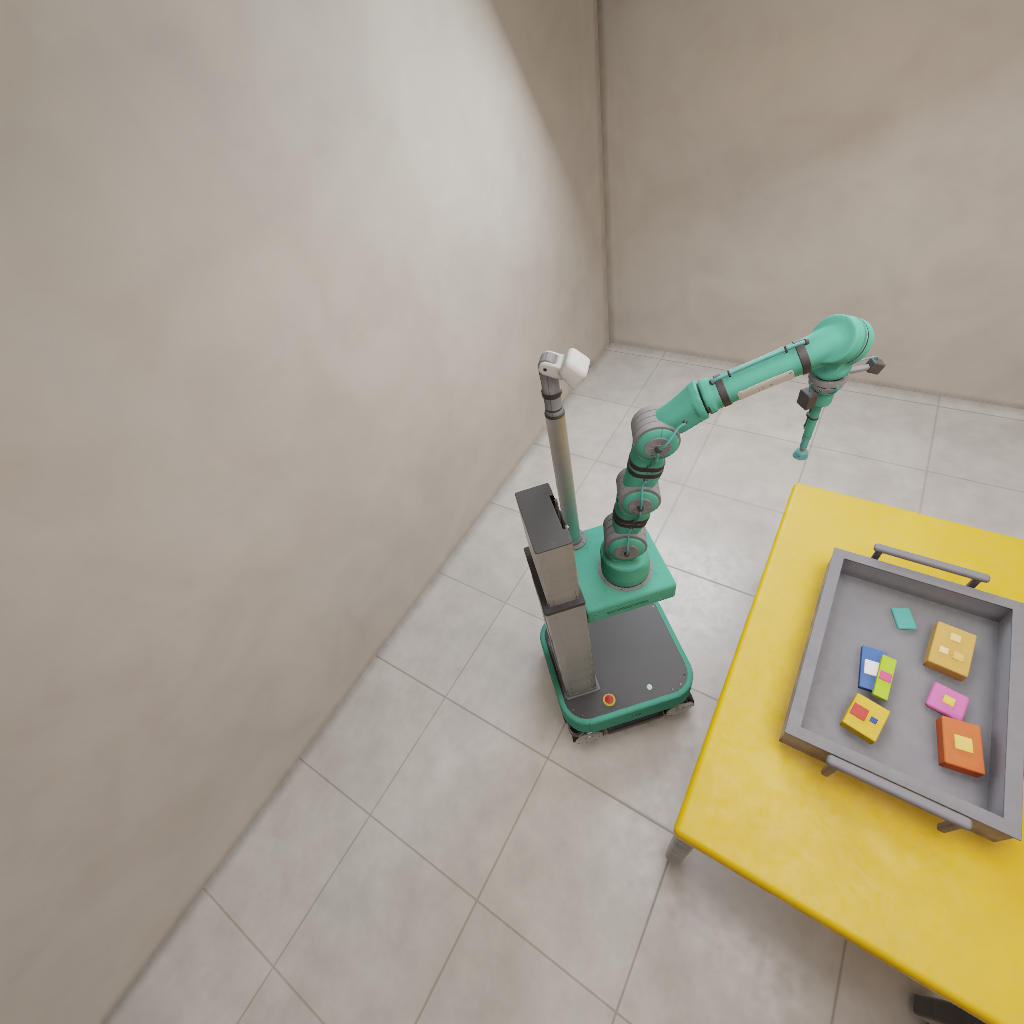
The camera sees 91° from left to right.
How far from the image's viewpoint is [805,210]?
8.616ft

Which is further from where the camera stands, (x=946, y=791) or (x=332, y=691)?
(x=332, y=691)

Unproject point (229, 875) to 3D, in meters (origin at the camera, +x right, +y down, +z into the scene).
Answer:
(-1.154, 1.485, 2.038)

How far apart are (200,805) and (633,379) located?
10.950 feet

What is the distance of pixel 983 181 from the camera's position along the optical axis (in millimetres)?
2215

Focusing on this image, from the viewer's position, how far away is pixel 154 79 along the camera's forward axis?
1141 mm

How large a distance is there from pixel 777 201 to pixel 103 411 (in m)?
3.148

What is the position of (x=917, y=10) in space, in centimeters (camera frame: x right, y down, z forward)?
(159.9, -197.8, 196.8)

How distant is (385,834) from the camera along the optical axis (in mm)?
2029

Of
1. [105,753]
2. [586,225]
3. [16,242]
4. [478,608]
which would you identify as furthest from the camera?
[586,225]

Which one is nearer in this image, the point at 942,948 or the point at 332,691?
the point at 942,948

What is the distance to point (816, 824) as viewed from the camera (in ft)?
4.029

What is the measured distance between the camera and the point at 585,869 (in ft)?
6.031

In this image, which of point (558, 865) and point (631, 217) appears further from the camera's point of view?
point (631, 217)

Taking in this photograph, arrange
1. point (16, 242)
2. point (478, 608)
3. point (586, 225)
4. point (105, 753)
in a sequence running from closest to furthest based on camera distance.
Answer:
point (16, 242) < point (105, 753) < point (478, 608) < point (586, 225)

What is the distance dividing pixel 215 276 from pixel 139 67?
1.415 feet

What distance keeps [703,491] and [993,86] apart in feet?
6.513

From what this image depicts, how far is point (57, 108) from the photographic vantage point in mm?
1026

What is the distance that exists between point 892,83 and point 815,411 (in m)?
2.182

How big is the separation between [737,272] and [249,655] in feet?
10.790

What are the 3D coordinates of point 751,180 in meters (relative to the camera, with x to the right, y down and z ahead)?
(1.273, -1.762, 2.652)

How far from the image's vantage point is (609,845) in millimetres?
1871

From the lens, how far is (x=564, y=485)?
1.452 metres
